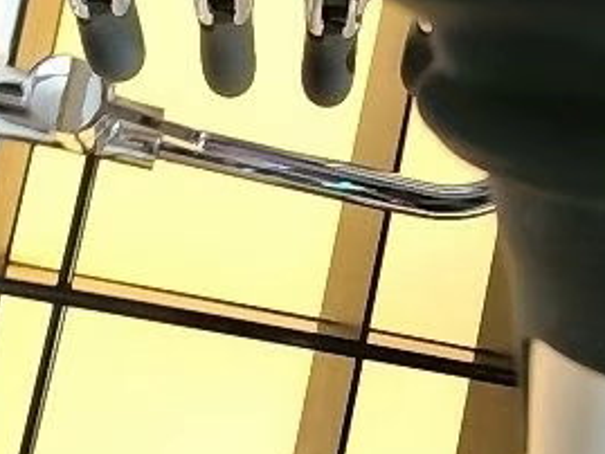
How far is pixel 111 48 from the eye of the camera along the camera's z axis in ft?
0.599

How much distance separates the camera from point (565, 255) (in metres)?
0.065

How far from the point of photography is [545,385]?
0.241 ft

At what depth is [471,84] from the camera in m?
0.063

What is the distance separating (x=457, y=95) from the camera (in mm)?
64

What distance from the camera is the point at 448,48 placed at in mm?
64

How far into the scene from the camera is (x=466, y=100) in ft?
0.209

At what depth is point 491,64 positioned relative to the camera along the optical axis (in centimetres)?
6.1
